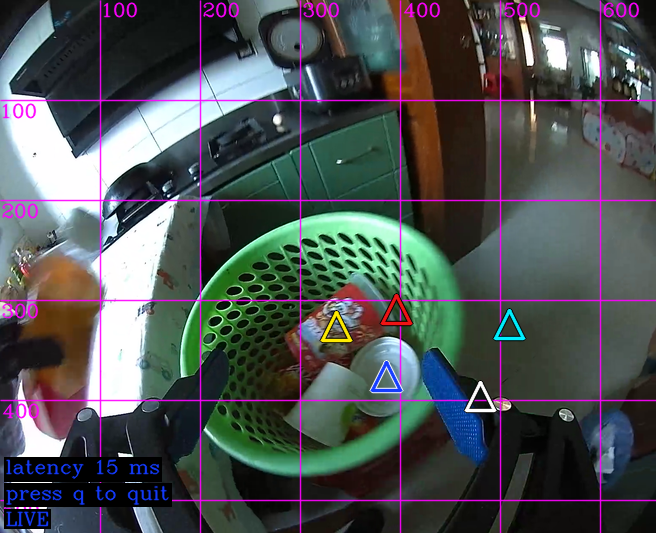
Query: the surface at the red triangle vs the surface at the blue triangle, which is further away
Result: The surface at the red triangle.
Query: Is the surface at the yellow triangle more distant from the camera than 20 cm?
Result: Yep.
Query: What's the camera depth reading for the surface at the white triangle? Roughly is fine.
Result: Approximately 7 cm.
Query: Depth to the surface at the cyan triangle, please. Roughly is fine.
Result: Approximately 86 cm.
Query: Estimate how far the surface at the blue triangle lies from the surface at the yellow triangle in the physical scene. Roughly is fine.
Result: Approximately 8 cm.
